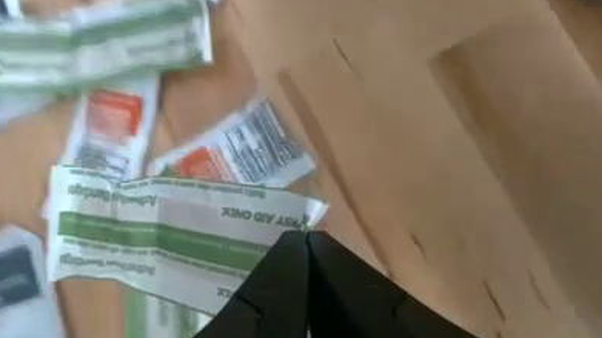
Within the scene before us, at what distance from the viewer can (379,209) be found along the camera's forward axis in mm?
169

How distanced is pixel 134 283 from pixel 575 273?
14.6cm

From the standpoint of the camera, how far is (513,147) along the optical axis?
6.54 inches

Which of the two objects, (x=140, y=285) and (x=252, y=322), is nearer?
(x=252, y=322)

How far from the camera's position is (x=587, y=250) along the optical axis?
0.163m

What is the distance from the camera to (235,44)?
6.89 inches

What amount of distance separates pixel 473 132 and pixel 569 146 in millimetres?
30

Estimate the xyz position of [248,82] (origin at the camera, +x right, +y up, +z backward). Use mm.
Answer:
(-19, 31, -174)

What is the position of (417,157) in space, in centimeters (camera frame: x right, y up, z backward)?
(3.8, 0.4, -16.8)

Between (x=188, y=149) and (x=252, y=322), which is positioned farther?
(x=188, y=149)

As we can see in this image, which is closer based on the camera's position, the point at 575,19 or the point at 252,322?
the point at 252,322

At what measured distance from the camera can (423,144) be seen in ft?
0.553

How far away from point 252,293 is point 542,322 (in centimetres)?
12.6

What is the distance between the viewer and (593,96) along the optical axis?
0.165m

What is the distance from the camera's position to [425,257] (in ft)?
0.547

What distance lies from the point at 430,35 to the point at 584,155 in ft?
0.204

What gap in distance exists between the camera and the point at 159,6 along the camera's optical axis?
0.576 feet

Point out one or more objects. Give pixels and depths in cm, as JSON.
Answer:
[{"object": "green-white strip sachet", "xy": [171, 240], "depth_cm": 17.3}]
